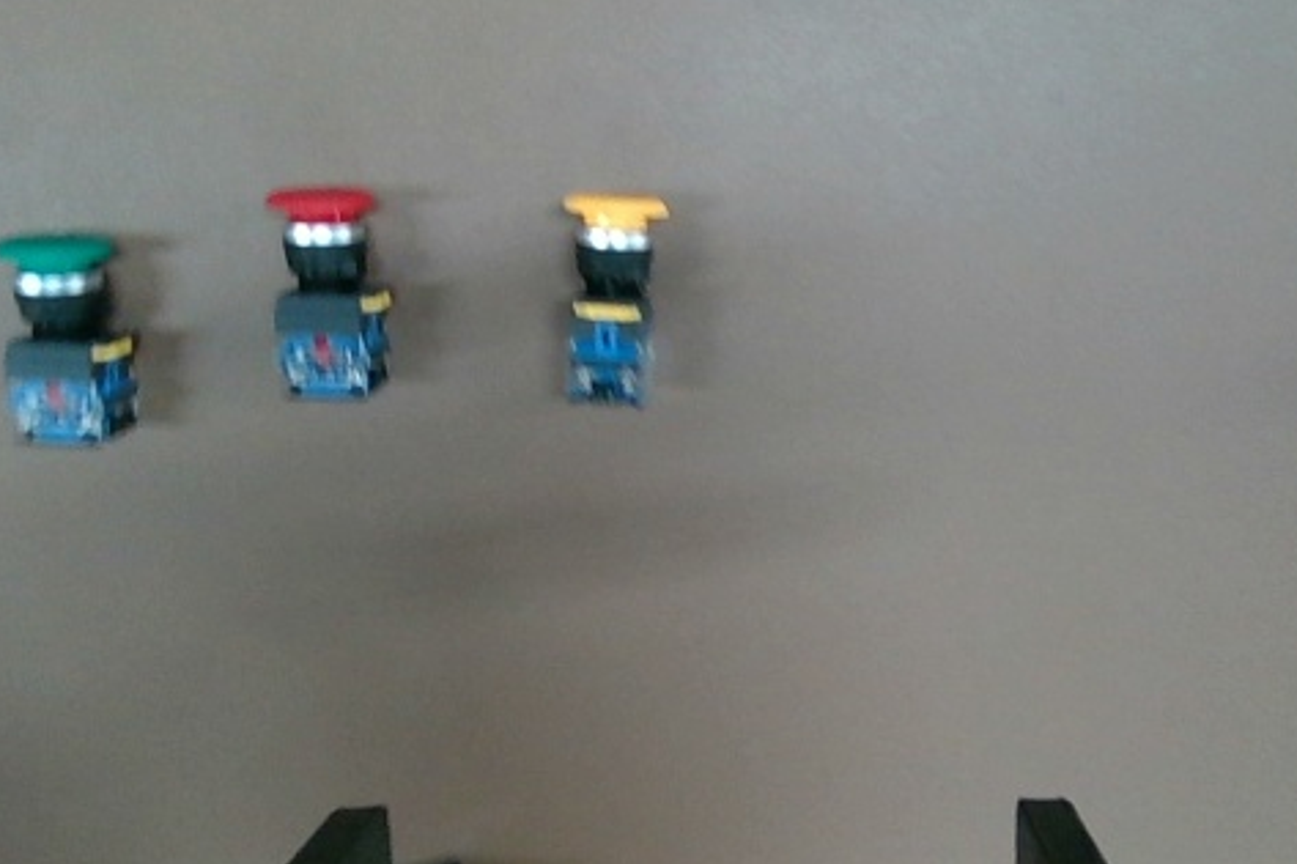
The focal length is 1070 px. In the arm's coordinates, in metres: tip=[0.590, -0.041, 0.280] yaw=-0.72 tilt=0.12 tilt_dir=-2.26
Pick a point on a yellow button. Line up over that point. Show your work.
Yellow button: at (612, 289)
Spot straight below the gripper: (738, 415)
Gap right in the image ≈ -0.046 m
Gap up in the image ≈ 0.055 m
Image right, in the arm's axes = (cos(yaw), sin(yaw)) = (cos(-0.72), sin(-0.72)) = (0.752, -0.659)
Image up, in the arm's axes = (-sin(yaw), cos(yaw)) = (0.659, 0.752)
Move = gap right · image right + gap up · image up = -0.046 · (0.752, -0.659) + 0.055 · (0.659, 0.752) = (0.002, 0.072) m
New position = tip + move = (0.590, -0.041) + (0.002, 0.072) = (0.592, 0.031) m
Distance to move = √(0.002² + 0.072²) = 0.072 m
Already lined up (within 0.02 m)? 0.072 ≥ 0.02, so no
